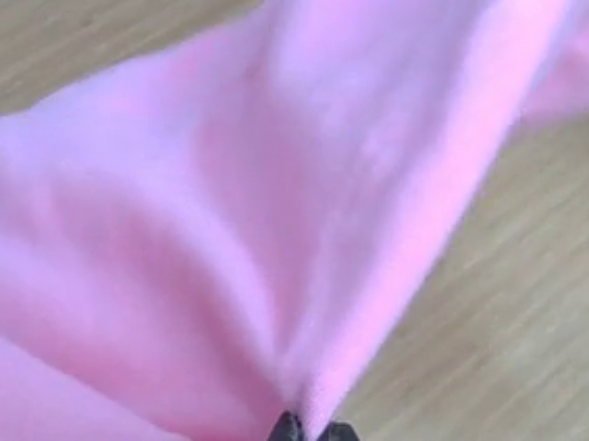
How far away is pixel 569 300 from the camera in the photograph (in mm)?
592

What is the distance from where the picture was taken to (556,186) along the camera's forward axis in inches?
24.60

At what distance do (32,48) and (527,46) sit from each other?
1.648ft

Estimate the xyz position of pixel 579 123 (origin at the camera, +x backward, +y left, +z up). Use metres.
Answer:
(-0.648, -0.225, 0.076)

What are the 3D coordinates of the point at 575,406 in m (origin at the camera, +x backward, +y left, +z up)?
(-0.563, -0.201, -0.132)

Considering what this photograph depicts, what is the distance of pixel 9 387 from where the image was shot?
0.519ft

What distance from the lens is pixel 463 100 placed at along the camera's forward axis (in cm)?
17.5

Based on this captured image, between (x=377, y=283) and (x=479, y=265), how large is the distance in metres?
0.451

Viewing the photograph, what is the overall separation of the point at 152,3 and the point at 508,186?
11.80 inches

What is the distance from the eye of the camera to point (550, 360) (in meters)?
0.573

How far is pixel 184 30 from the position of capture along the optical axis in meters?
0.635

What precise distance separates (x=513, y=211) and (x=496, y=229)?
2.1cm

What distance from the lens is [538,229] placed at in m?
0.610

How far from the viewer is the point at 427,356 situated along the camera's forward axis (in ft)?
1.851

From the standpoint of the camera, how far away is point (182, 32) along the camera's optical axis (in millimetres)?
634

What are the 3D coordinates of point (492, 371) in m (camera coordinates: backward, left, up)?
(-0.565, -0.140, -0.107)
